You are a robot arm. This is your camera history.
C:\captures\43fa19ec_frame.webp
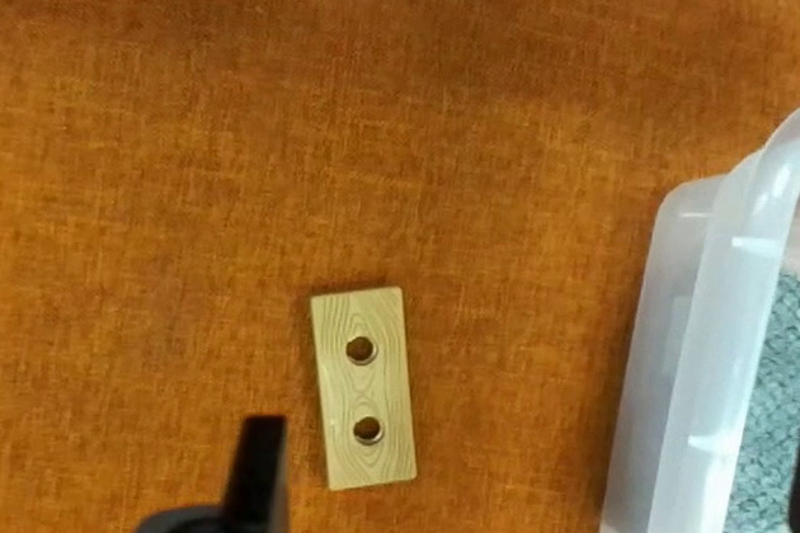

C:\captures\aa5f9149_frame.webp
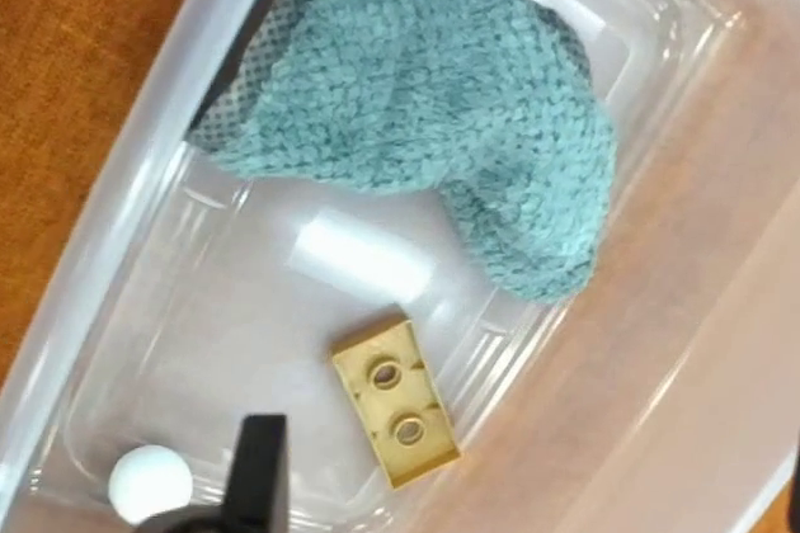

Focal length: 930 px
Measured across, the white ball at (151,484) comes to 0.038 meters.
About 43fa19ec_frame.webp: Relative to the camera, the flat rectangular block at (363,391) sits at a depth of 0.416 meters.
